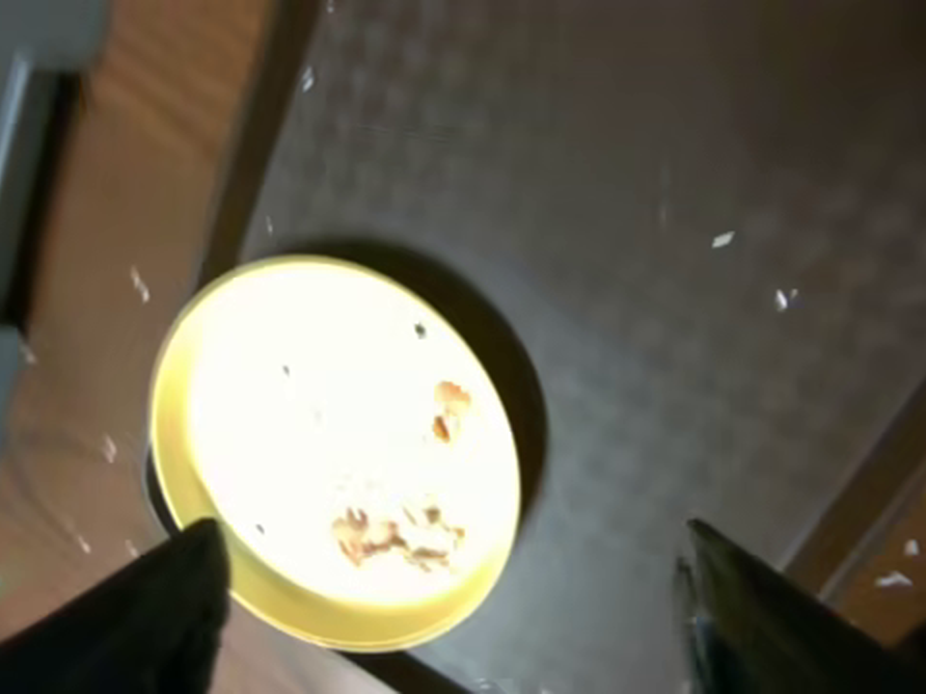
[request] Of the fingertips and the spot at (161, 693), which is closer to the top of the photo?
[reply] The fingertips.
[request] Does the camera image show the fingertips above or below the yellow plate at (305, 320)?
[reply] Below.
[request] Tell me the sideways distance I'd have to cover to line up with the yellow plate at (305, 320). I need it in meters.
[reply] 0.065 meters to the left.
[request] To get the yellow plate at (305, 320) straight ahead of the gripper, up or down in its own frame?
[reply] Down.
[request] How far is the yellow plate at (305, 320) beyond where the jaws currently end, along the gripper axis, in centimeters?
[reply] 19.6 centimeters.
